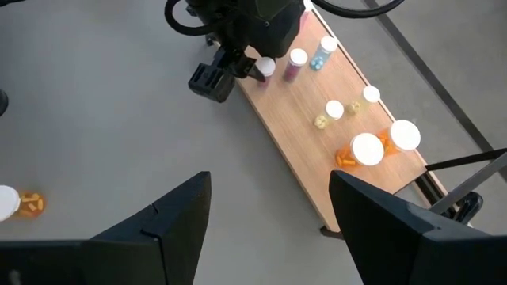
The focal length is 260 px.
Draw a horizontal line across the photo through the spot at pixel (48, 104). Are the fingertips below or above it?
below
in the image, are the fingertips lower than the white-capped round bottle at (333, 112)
yes
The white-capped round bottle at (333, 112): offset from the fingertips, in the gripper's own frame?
10.5 cm to the right, 3.2 cm down, 26.0 cm forward
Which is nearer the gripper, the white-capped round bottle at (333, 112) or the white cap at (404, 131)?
the white-capped round bottle
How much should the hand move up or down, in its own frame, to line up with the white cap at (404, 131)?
5.6 cm down
